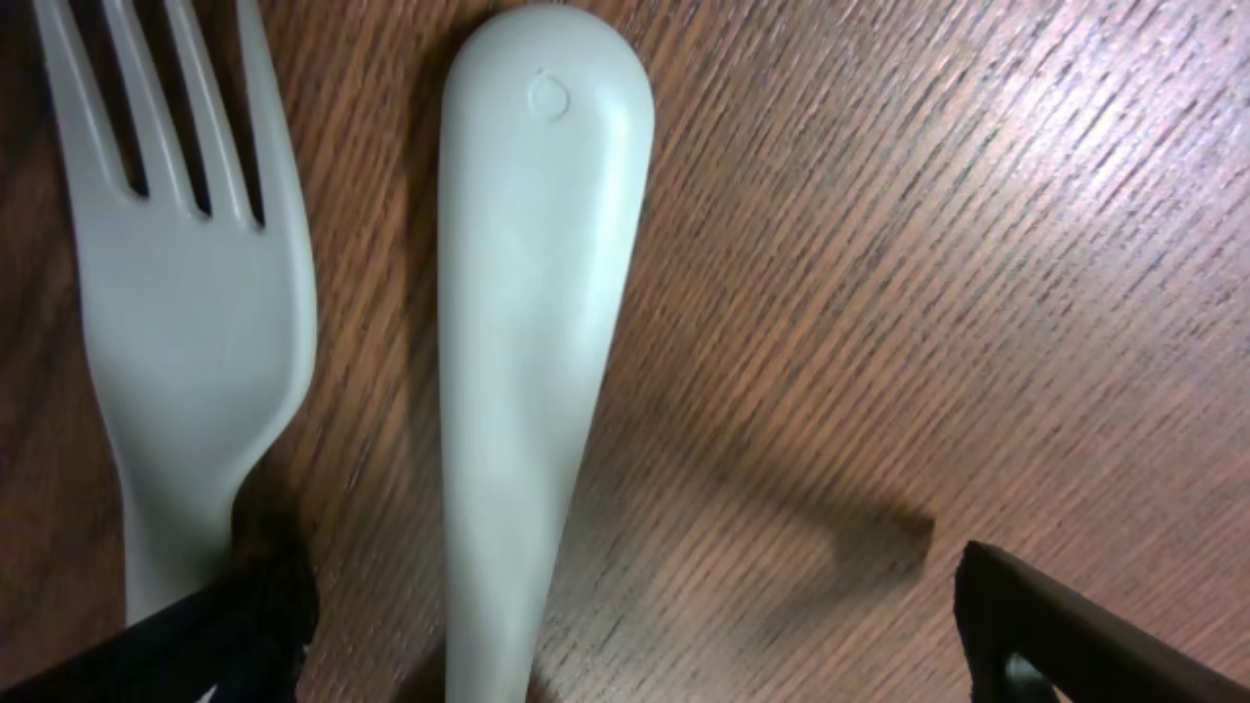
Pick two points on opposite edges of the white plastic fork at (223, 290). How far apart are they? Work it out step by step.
Actual size ≈ 2.6 cm
Opposite edges: (83, 312), (313, 277)
Apparent size = √((313 - 83)² + (312 - 277)²) = 233 px
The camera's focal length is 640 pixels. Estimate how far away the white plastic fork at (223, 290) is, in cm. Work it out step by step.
Distance from the camera = focal length × actual size / apparent size = 640 × 2.6 / 233 = 7.1 cm
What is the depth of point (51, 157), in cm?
6.9
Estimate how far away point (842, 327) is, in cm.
8.4
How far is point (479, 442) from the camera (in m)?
0.077
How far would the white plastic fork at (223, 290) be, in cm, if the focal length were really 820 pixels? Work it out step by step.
Distance from the camera = focal length × actual size / apparent size = 820 × 2.6 / 233 = 9.2 cm
